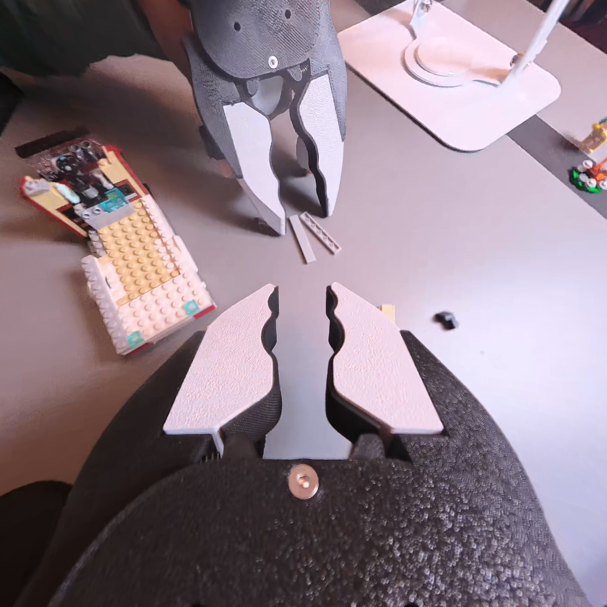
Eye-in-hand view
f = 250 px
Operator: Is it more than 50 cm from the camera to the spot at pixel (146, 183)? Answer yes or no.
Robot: No
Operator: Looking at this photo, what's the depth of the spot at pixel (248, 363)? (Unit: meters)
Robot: 0.081 m
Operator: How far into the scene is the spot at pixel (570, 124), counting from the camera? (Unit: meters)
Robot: 0.264 m
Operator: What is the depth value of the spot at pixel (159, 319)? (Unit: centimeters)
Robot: 17.3 cm
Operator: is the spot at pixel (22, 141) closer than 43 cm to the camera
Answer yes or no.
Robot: Yes
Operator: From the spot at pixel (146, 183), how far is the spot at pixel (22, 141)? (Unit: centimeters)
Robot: 15.4 cm
